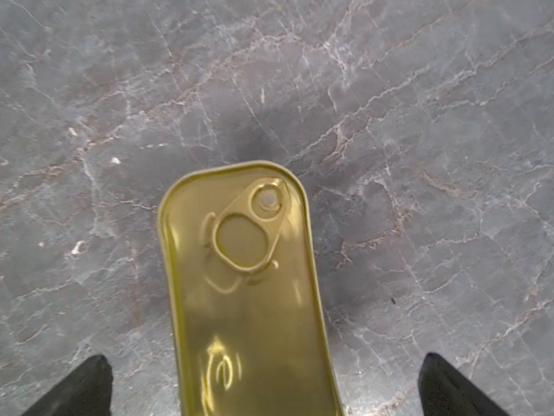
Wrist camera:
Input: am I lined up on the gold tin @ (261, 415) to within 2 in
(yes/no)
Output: Yes
